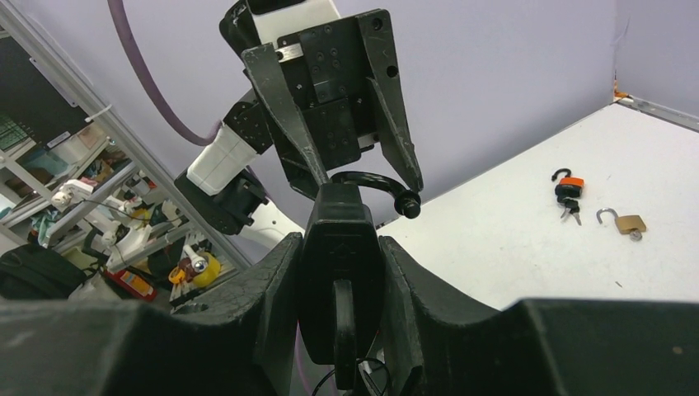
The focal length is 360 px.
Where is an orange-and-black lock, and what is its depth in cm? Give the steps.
Pixel: (569, 189)
Edges: (556, 186), (583, 179)
Size in the image = √((583 - 556)² + (186 - 179)²) = 28 px
True size ≈ 5.4 cm
Distance from the camera = focal length · true size / size in the image = 360 · 5.4 / 28 = 69.4 cm
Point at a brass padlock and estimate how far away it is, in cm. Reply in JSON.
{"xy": [630, 223], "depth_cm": 62.0}
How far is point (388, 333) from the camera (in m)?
0.11
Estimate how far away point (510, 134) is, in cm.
89.6
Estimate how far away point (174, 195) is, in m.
0.75
